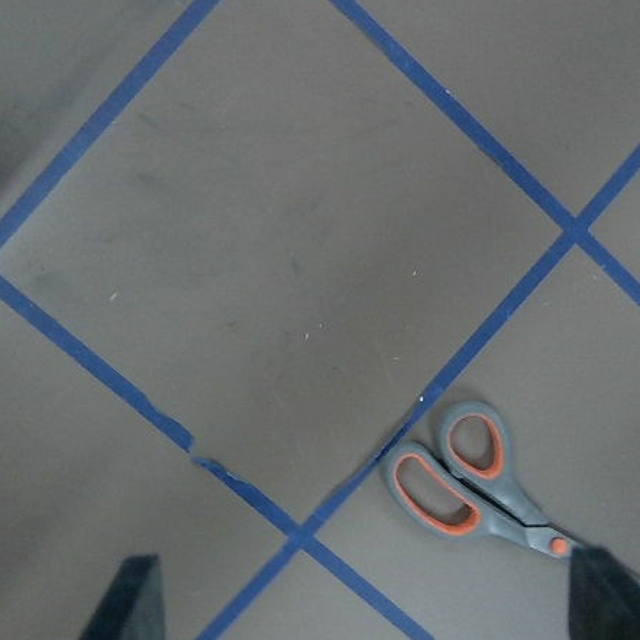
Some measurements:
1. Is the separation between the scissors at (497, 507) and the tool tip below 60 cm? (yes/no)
yes
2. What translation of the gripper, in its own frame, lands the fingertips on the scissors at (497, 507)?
right by 9.6 cm / down by 7.6 cm / forward by 23.2 cm
